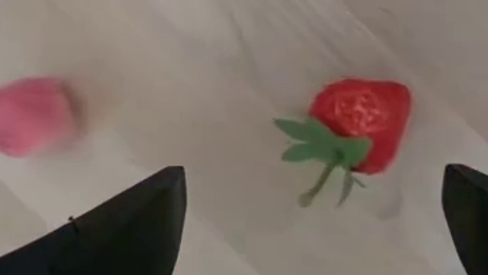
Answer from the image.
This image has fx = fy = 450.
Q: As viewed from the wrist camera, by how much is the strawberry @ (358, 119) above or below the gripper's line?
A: 0.5 cm up.
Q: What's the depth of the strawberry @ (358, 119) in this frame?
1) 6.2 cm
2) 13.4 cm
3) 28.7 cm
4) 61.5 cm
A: 2) 13.4 cm
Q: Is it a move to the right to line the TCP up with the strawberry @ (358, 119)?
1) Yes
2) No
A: 1) Yes
